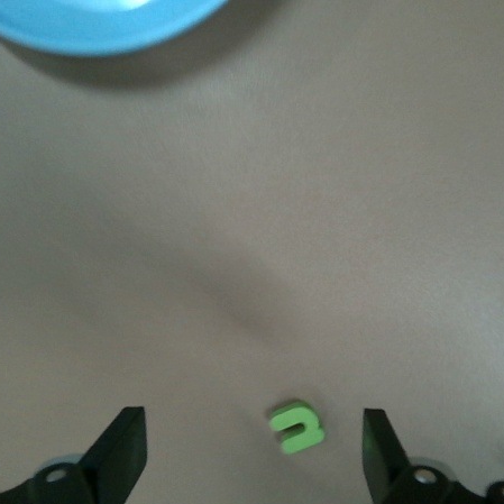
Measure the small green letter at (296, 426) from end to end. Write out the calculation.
Physical size ≈ 2.6 cm
Opposite edges: (287, 405), (306, 448)
Size in pixels = √((306 - 287)² + (448 - 405)²) = 47 px
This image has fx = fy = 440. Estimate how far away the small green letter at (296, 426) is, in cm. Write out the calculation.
Depth = focal length × physical size / size in pixels = 440 × 2.6 / 47 = 24.3 cm
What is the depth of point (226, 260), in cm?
22.6
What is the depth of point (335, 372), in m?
0.231
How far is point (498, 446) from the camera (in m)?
0.234
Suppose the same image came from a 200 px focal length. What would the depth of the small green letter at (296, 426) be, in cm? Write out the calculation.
Depth = focal length × physical size / size in pixels = 200 × 2.6 / 47 = 11.1 cm
